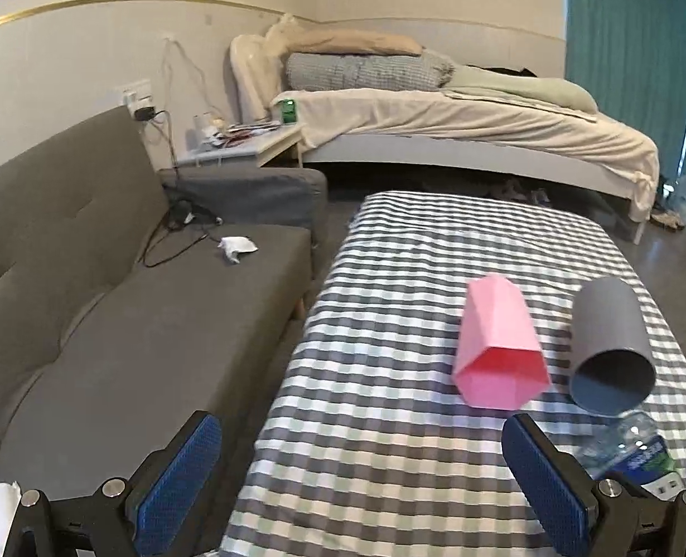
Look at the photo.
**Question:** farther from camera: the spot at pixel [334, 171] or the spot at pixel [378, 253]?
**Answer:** spot at pixel [334, 171]

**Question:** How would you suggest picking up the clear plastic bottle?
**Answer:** Grip it gently around its sides so it doesn't crush

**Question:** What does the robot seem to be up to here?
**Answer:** It seems to be getting ready to pick up or tidy the items on the checkered cloth.

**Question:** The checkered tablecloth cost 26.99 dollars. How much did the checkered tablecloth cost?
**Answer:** The checkered tablecloth cost 26.99 dollars.

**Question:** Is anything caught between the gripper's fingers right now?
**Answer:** No, nothing

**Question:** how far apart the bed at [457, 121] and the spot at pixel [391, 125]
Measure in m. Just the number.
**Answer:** 0.30

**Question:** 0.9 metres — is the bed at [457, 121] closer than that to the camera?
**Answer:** Nope.

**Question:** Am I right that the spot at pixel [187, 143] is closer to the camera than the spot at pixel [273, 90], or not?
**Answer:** Yep.

